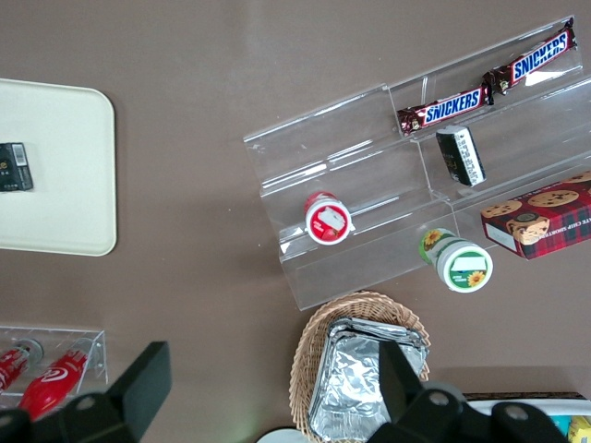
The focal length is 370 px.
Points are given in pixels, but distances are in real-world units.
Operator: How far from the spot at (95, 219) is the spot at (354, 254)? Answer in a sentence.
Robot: My estimate is 406 mm.
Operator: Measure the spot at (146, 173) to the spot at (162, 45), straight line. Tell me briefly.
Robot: Approximately 184 mm.
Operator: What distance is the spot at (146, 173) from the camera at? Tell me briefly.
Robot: Maybe 563 mm.
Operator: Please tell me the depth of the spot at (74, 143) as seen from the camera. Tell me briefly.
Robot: Around 552 mm.
